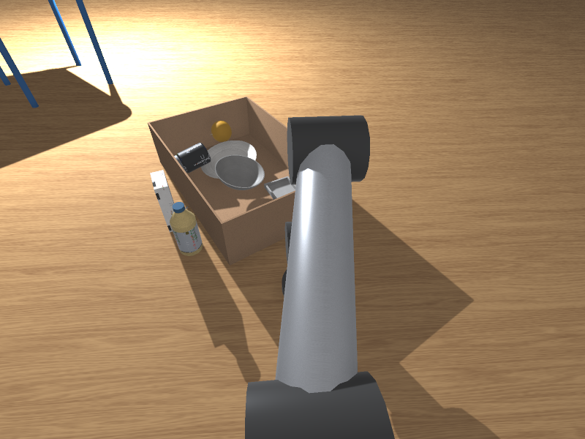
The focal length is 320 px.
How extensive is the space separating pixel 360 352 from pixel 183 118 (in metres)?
1.000

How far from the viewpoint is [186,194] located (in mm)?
1049

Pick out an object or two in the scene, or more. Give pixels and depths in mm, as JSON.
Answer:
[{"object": "bowl", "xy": [239, 172], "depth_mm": 1135}, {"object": "box", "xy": [163, 195], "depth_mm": 910}, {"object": "bottle", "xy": [186, 230], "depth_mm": 871}, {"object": "jar", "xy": [193, 157], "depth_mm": 1122}]

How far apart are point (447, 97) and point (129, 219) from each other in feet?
5.406

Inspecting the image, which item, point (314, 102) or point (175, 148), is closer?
point (175, 148)

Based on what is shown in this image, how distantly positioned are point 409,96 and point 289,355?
1746 millimetres

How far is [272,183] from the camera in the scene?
1.163m

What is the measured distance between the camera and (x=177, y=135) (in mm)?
1235

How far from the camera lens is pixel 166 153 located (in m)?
1.067

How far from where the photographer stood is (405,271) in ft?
3.007

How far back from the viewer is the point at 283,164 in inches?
49.84

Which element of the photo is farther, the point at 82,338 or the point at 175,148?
the point at 175,148

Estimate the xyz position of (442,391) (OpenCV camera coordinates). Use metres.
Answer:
(0.322, 0.370, 0.695)

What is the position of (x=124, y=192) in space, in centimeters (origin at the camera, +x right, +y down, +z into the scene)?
(-59.1, -9.7, 113.8)

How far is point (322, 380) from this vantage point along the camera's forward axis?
10.99 inches

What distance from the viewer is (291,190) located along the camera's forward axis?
1150 millimetres

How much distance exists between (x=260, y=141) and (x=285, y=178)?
273 millimetres

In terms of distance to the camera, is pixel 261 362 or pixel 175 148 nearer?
pixel 261 362
